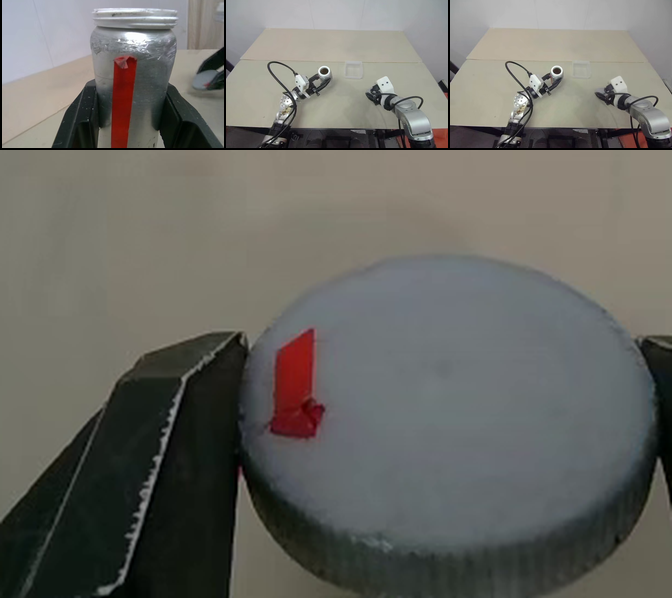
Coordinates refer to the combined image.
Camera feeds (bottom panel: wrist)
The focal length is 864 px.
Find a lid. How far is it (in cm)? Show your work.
Position in the image: (450, 424)
Endpoints: (240, 432), (655, 432)
Apparent span = 655 − 240 = 415 px
True span ≈ 4.2 cm
Distance from the camera = focal length × true span / apparent span = 864 × 4.2 / 415 = 8.7 cm
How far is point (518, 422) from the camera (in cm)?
8.4
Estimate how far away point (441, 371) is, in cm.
8.9
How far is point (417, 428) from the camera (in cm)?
8.4
